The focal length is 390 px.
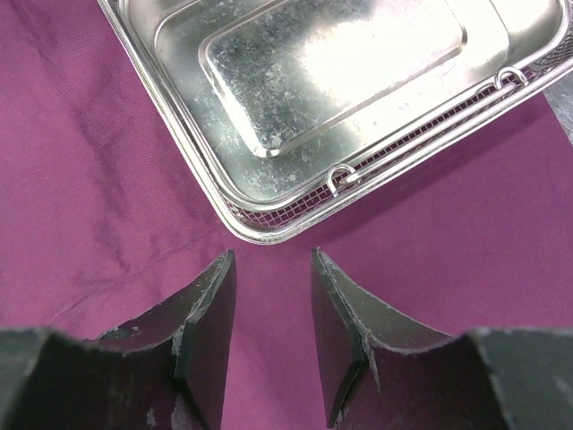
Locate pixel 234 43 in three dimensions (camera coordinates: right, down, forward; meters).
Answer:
(-0.036, -0.116, 0.262)

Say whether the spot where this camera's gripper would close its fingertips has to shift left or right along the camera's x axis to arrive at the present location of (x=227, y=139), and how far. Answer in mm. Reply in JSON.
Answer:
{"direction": "left", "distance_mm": 34}

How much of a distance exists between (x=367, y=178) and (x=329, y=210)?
0.03 metres

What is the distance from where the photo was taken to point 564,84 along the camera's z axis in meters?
0.29

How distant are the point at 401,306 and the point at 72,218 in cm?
23.1

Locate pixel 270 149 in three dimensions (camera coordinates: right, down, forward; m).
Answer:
(-0.011, -0.044, 0.262)

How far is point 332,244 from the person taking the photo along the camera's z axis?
0.27m

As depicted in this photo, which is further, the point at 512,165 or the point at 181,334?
the point at 512,165

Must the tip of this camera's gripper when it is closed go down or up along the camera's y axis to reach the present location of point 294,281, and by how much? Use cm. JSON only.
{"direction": "down", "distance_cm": 2.8}

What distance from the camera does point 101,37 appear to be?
0.850 ft

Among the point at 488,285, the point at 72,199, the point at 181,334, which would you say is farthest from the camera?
the point at 488,285

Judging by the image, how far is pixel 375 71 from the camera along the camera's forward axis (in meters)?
0.27

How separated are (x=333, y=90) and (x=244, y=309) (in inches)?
6.34

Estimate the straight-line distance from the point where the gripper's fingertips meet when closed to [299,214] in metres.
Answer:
0.06

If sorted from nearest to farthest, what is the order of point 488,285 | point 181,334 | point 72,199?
point 181,334 → point 72,199 → point 488,285

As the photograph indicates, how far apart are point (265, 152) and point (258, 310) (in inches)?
4.19

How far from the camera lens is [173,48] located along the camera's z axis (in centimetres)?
25.9

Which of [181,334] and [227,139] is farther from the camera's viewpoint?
[227,139]

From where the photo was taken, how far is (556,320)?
0.28 metres

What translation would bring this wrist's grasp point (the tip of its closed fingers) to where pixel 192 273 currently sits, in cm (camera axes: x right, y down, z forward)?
(-5.7, 2.2, 10.8)

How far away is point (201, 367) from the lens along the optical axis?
0.08 metres

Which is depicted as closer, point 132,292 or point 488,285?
point 132,292

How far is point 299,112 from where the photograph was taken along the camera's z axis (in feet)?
0.86

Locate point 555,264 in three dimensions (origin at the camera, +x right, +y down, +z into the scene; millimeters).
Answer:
(193, 36, 281)

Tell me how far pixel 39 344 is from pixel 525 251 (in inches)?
12.32

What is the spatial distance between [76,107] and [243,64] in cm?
11.6

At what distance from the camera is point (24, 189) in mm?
250
